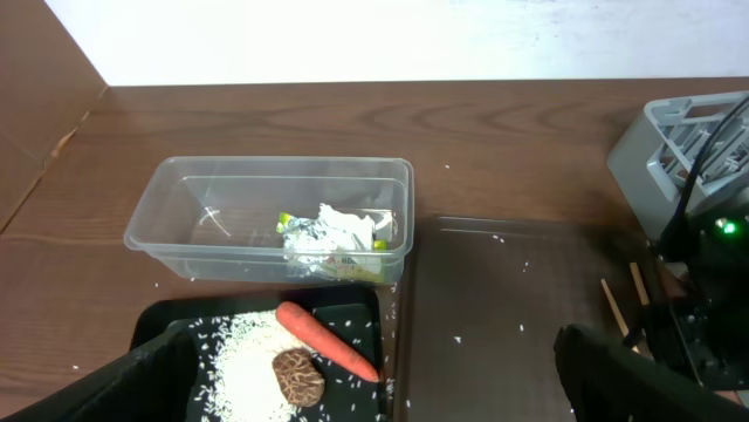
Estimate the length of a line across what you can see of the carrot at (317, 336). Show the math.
True size ≈ 13.2 cm
Opposite edges: (279, 306), (373, 381)
Size in pixels = √((373 - 279)² + (381 - 306)²) = 120 px
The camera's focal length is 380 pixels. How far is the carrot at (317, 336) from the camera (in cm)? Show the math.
Depth = focal length · true size / size in pixels = 380 · 13.2 / 120 = 41.8 cm
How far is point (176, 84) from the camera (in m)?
0.730
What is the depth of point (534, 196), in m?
0.537
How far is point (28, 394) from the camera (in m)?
0.421
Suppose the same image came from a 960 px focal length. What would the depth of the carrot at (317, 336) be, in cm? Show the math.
Depth = focal length · true size / size in pixels = 960 · 13.2 / 120 = 105.6 cm
